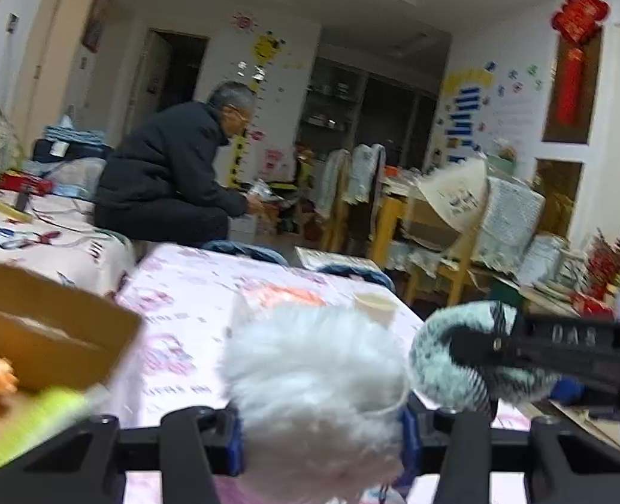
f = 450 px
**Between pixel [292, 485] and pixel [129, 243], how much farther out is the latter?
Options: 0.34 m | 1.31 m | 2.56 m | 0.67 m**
1.31 m

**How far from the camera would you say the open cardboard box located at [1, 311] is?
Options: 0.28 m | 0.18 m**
0.28 m

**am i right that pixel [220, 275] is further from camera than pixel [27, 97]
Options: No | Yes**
No

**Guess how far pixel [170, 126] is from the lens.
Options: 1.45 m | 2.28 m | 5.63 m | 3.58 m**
1.45 m

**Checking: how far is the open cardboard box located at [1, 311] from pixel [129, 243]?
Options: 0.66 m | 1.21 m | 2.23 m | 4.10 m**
1.21 m

